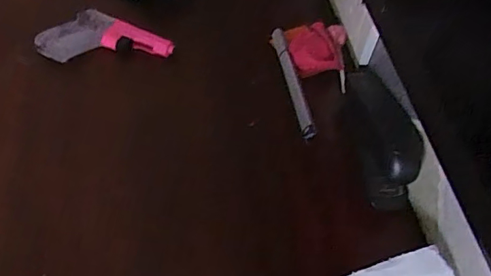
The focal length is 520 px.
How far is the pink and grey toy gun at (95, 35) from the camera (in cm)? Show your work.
Edge pixels: (36, 50), (173, 43)
Real span: about 14.9 cm
Apparent span = sqrt((173 - 36)^2 + (50 - 43)^2) = 137 px
Depth = focal length * real span / apparent span = 520 * 14.9 / 137 = 56.6 cm
